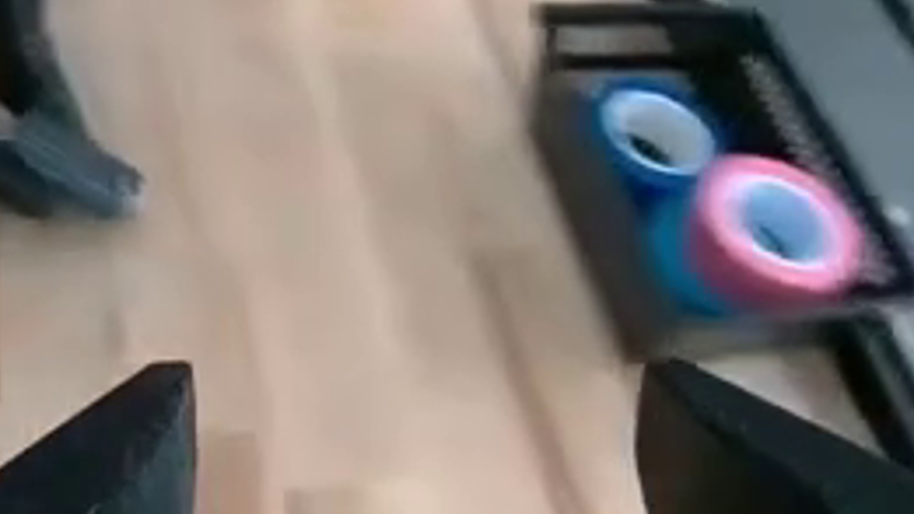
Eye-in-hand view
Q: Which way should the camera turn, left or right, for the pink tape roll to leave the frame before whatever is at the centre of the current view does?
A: left
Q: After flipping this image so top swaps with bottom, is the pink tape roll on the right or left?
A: right
